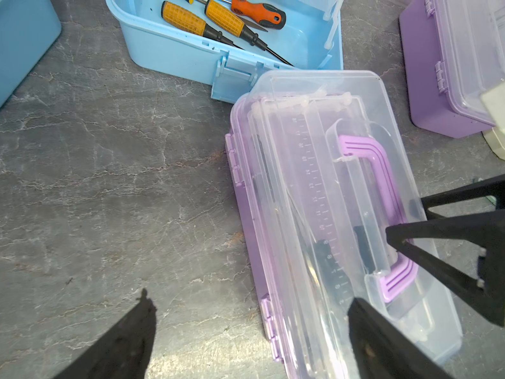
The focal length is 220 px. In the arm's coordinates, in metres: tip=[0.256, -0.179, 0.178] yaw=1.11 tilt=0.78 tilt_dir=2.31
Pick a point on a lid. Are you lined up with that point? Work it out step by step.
Lid: at (322, 163)
Going straight down, the gripper lands at: (197, 272)
Error right in the image ≈ 0.077 m
Error up in the image ≈ 0.086 m
Image right, in the arm's axes = (cos(yaw), sin(yaw)) = (cos(1.11), sin(1.11)) = (0.445, 0.896)
Image up, in the arm's axes = (-sin(yaw), cos(yaw)) = (-0.896, 0.445)
Move = error right · image right + error up · image up = 0.077 · (0.445, 0.896) + 0.086 · (-0.896, 0.445) = (-0.043, 0.107) m
Goal = tip + move = (0.256, -0.179) + (-0.043, 0.107) = (0.213, -0.072) m
Distance to move = √((-0.043)² + 0.107²) = 0.115 m
Lined up (within 0.02 m)? 0.115 ≥ 0.02, so no
